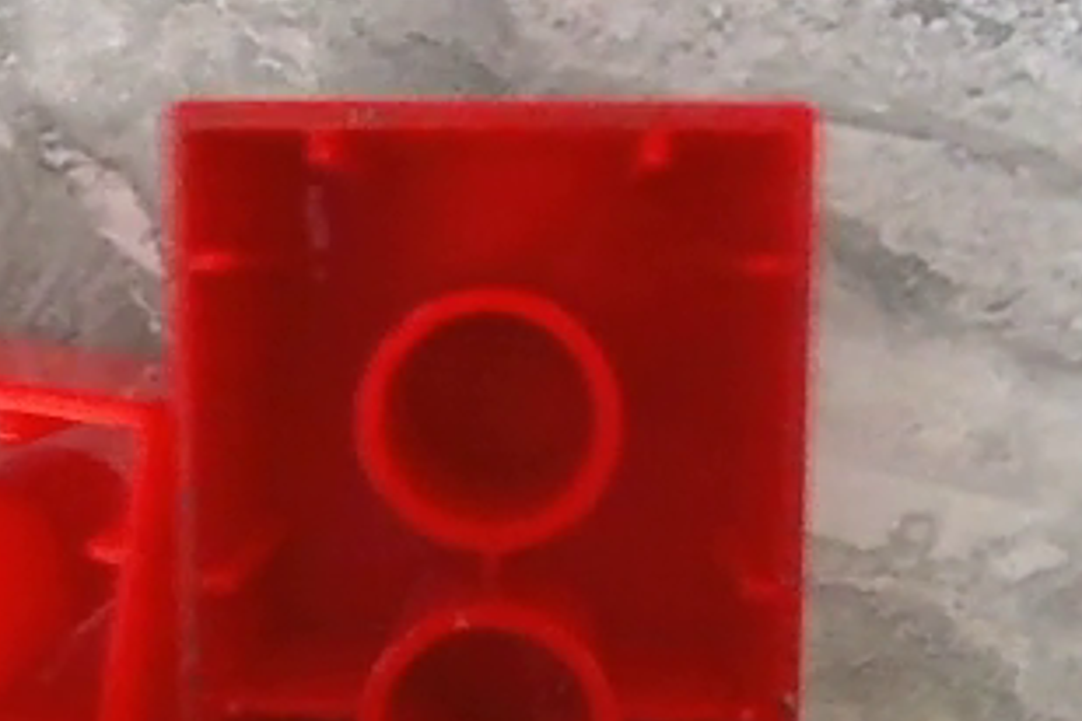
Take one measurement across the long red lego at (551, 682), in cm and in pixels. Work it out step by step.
Physical span ≈ 3.1 cm
Edge pixels: (190, 682), (796, 682)
Span in the image = 796 − 190 = 606 px
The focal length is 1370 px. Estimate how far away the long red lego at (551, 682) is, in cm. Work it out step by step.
Depth = focal length × physical span ÷ span in the image = 1370 × 3.1 ÷ 606 = 7.0 cm
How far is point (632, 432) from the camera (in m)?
0.081
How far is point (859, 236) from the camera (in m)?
0.088
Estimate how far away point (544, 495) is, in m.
0.073
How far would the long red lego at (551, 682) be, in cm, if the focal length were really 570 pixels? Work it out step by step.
Depth = focal length × physical span ÷ span in the image = 570 × 3.1 ÷ 606 = 2.9 cm
